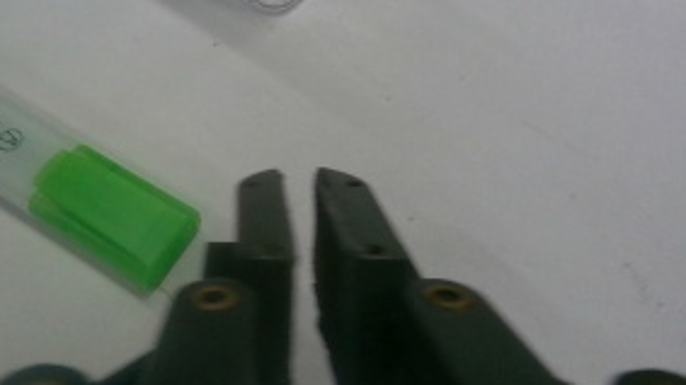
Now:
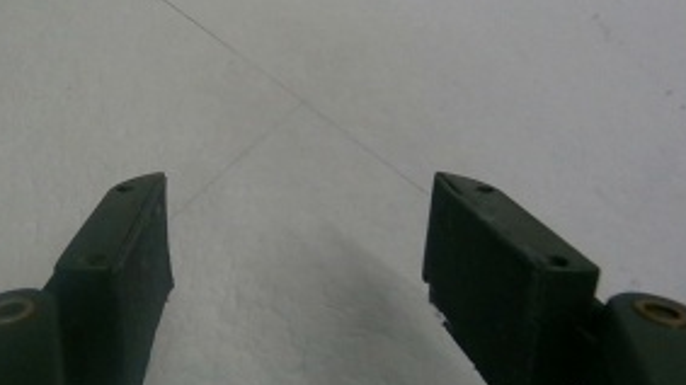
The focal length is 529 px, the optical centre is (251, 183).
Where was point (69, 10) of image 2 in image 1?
[3, 254]
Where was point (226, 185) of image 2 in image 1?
out of view
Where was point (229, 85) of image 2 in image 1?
hidden
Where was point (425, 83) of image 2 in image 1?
hidden
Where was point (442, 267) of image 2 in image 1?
on the gripper
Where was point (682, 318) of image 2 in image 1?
on the gripper
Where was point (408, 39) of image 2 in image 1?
hidden
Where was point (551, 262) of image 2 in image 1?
on the gripper
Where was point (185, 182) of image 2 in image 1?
out of view
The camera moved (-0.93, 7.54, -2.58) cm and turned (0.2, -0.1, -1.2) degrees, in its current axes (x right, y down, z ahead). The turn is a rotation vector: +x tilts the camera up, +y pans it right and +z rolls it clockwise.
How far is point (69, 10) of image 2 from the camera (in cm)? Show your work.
In image 1: (3, 254)
Lens distortion: small
Corrected for the turn = (3, 254) rotated by (-0.2, 0.1, 1.2) degrees = (3, 251)
Shift in y = 251 - 10 = 241 px
Pixels from centre = 251 - 183 = 68 px
Depth = (focal length × move down - pixels from centre × move ahead) / shift = (529 × 7.54 - 68 × (-2.58)) / 241 = (3988.66 - (-175.44)) / 241 = 4164.1 / 241 = 17.3 cm
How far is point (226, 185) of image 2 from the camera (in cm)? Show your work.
In image 1: out of view, so can't triangulate
Depth ≈ 14.1 cm
